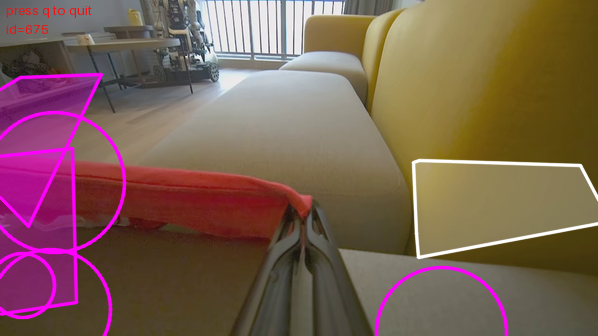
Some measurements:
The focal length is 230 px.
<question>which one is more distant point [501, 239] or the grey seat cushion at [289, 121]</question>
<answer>the grey seat cushion at [289, 121]</answer>
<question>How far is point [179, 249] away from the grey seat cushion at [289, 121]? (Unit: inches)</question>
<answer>17.4 in</answer>
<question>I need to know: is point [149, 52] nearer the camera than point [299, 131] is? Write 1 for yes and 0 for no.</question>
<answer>0</answer>
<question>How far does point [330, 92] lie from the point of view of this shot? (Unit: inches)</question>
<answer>34.2 in</answer>
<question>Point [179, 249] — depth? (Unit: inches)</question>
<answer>9.3 in</answer>
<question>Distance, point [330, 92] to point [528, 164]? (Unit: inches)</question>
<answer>27.1 in</answer>
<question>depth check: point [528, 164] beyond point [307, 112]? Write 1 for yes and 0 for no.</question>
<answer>0</answer>
